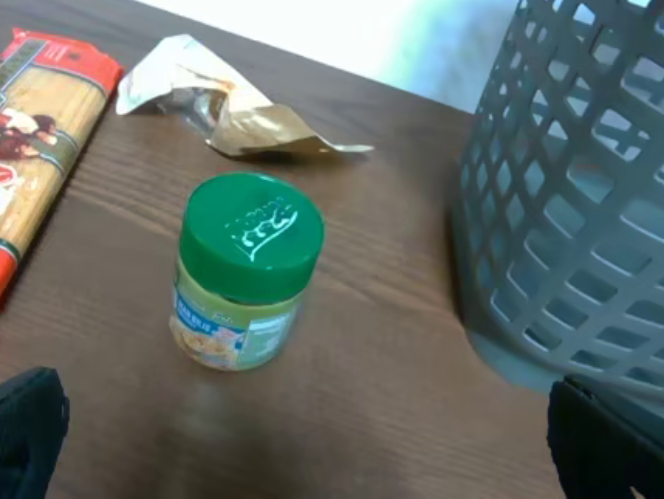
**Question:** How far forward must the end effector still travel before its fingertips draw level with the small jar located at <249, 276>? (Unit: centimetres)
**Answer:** 10.9

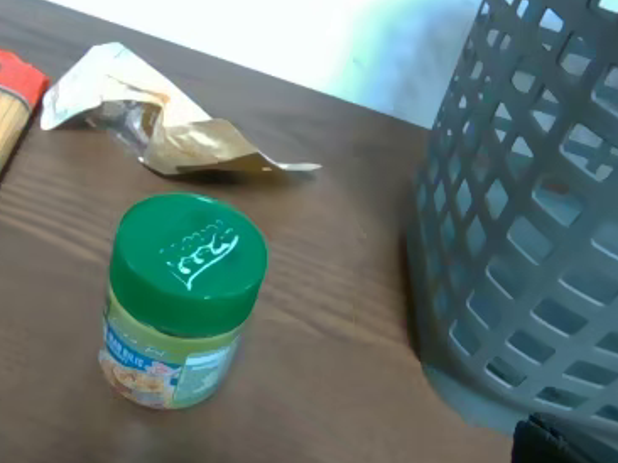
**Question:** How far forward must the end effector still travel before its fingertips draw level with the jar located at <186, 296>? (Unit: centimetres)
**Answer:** 10.9

